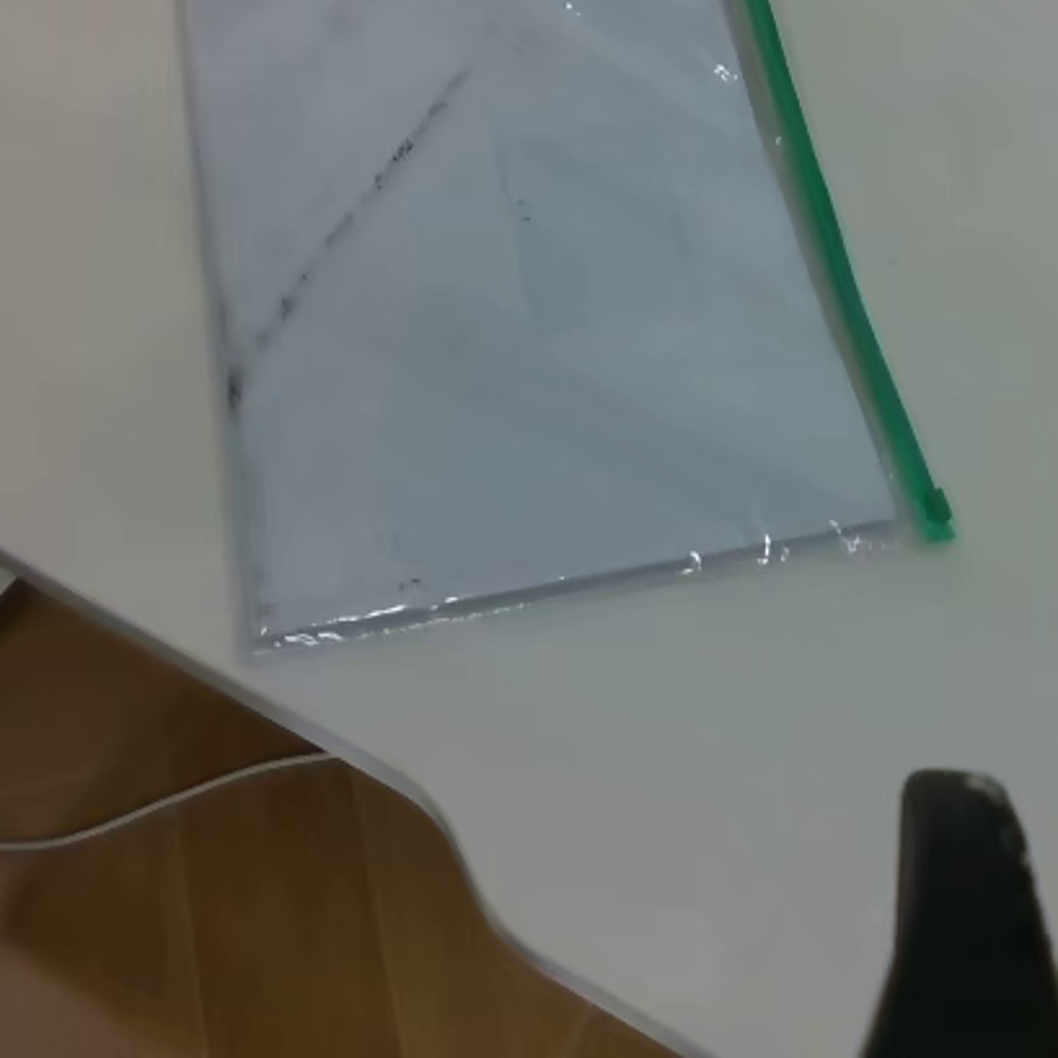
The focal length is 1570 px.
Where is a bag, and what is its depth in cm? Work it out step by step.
Position in the image: (518, 285)
Edges: (210, 295), (828, 197)
Size in pixels = sqrt((828 - 210)**2 + (295 - 197)**2) = 626 px
Physical size ~ 23.8 cm
Distance from the camera = focal length * physical size / size in pixels = 1570 * 23.8 / 626 = 59.7 cm
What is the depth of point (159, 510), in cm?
53.0
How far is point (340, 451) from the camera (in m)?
0.546
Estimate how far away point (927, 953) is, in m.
0.097
